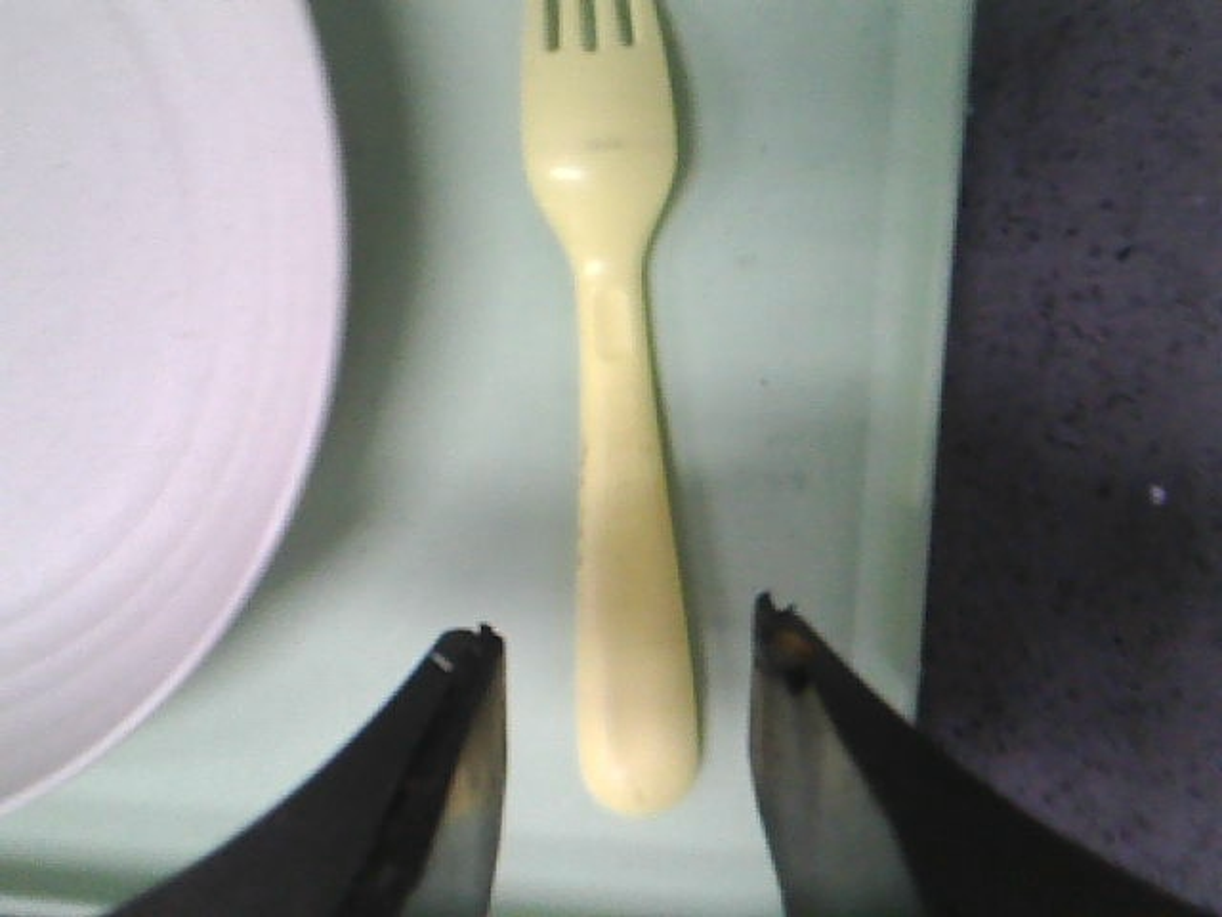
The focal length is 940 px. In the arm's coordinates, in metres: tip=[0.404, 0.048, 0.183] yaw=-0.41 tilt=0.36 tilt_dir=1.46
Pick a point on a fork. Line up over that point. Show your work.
Fork: pixel (600, 148)
Going straight down, the gripper lands at: (659, 609)
Gap right in the picture ≈ -0.006 m
Gap up in the picture ≈ 0.080 m
Picture right, in the arm's axes = (cos(yaw), sin(yaw)) = (cos(-0.41), sin(-0.41)) = (0.917, -0.399)
Picture up, in the arm's axes = (-sin(yaw), cos(yaw)) = (0.399, 0.917)
Move = gap right * picture right + gap up * picture up = -0.006 * (0.917, -0.399) + 0.080 * (0.399, 0.917) = (0.026, 0.076) m
Goal = tip + move = (0.404, 0.048) + (0.026, 0.076) = (0.430, 0.124) m
Length of the move = sqrt(0.026^2 + 0.076^2) = 0.080 m
Lined up before moving (within 0.02 m)? 0.080 >= 0.02, so no
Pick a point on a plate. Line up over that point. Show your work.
Plate: pixel (172, 258)
Going straight down, the gripper lands at: (659, 609)
Gap right in the picture ≈ -0.087 m
Gap up in the picture ≈ 0.066 m
Picture right, in the arm's axes = (cos(yaw), sin(yaw)) = (cos(-0.41), sin(-0.41)) = (0.917, -0.399)
Picture up, in the arm's axes = (-sin(yaw), cos(yaw)) = (0.399, 0.917)
Move = gap right * picture right + gap up * picture up = -0.087 * (0.917, -0.399) + 0.066 * (0.399, 0.917) = (-0.053, 0.095) m
Goal = tip + move = (0.404, 0.048) + (-0.053, 0.095) = (0.351, 0.143) m
Length of the move = sqrt((-0.053)^2 + 0.095^2) = 0.109 m
Lined up before moving (within 0.02 m)? 0.109 >= 0.02, so no
